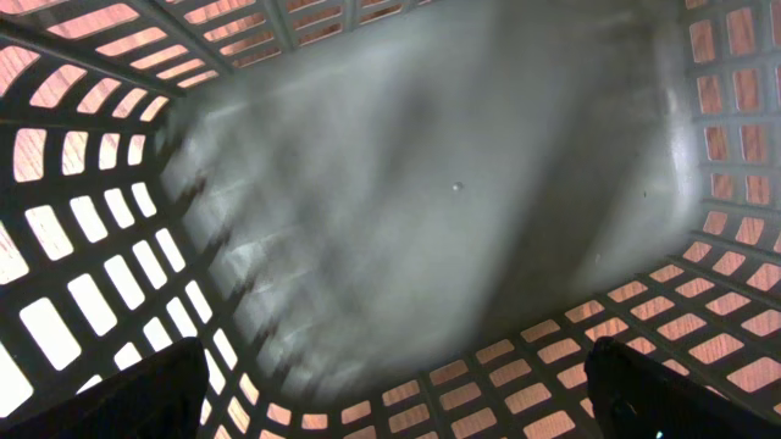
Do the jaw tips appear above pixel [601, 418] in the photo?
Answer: Yes.
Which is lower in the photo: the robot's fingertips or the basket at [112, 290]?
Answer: The robot's fingertips are lower in the photo.
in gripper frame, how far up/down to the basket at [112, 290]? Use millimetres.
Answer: It's 32 millimetres down.
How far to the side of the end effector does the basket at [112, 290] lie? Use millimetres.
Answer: Something like 123 millimetres to the left.
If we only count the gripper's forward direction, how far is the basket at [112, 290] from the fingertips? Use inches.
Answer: Something like 3 inches.
